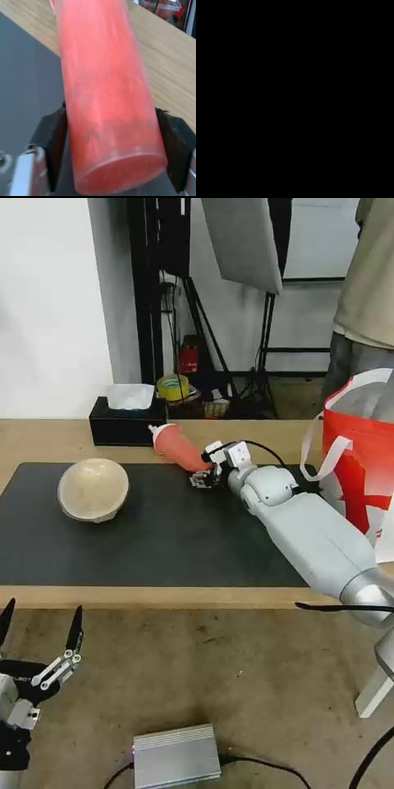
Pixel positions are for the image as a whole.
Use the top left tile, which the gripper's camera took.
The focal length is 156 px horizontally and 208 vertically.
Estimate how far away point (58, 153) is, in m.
0.100
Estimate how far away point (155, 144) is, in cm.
9.8
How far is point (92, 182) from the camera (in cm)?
9.9
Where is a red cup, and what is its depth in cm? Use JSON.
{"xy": [105, 89], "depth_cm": 10.2}
